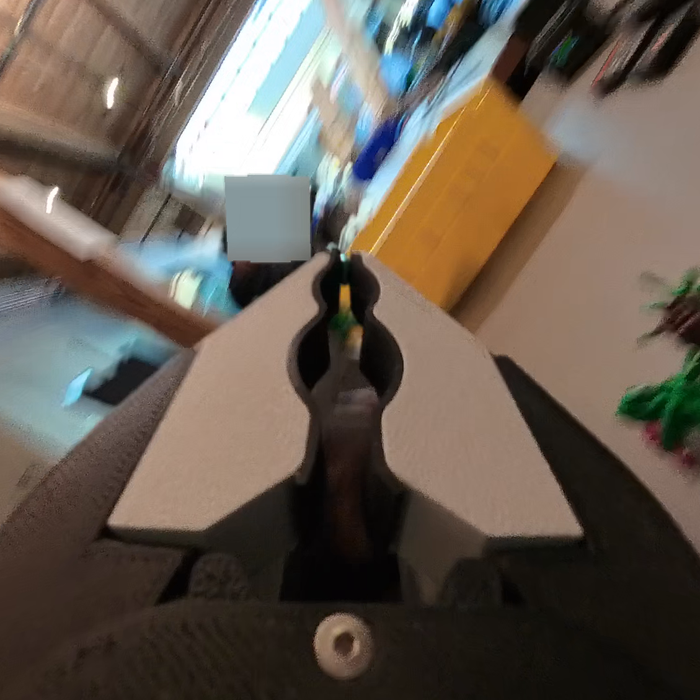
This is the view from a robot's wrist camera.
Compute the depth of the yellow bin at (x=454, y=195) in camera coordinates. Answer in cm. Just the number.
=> 45.6
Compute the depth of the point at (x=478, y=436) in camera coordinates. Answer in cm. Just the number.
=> 8.0
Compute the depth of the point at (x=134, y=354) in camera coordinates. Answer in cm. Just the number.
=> 153.3
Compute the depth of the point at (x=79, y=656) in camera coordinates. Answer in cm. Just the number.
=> 5.3
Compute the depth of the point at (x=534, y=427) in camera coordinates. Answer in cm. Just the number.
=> 8.1
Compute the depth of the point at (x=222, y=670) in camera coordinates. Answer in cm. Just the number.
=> 5.2
